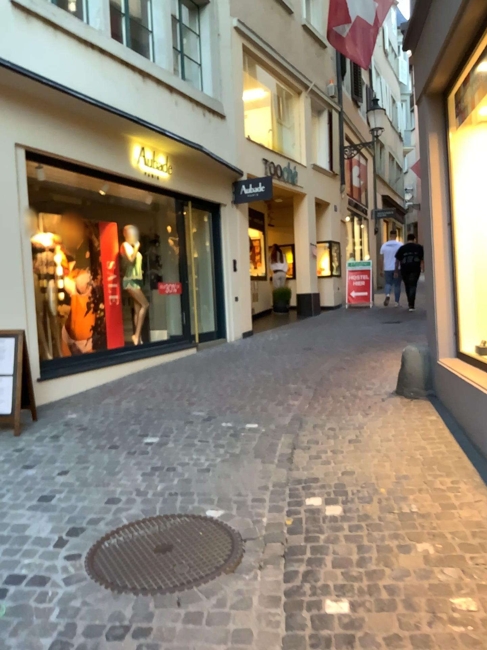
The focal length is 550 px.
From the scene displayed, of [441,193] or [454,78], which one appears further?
[441,193]

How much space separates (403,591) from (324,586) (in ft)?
1.01

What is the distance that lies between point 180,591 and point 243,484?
1075mm

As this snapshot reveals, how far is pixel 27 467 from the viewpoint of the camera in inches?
141

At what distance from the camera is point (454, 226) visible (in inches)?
180

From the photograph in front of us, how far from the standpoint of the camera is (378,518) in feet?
8.98

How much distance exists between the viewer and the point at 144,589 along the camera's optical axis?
2252mm

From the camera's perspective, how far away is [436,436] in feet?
12.6

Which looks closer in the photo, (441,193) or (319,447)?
(319,447)

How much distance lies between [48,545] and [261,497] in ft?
3.74

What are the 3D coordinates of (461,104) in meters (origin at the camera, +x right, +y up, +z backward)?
(1.63, 1.59, -4.07)

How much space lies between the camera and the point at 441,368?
4402 millimetres

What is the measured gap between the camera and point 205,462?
12.0 feet

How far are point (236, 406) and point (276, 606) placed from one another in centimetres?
290

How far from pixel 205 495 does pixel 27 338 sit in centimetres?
229

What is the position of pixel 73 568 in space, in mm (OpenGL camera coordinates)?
(-746, -1108, -2416)

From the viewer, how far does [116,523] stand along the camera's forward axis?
9.27 feet

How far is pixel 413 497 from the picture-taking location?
2932 mm

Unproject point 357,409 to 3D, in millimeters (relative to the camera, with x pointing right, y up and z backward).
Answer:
(992, -782, -4707)

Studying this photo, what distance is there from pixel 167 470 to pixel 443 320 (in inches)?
107
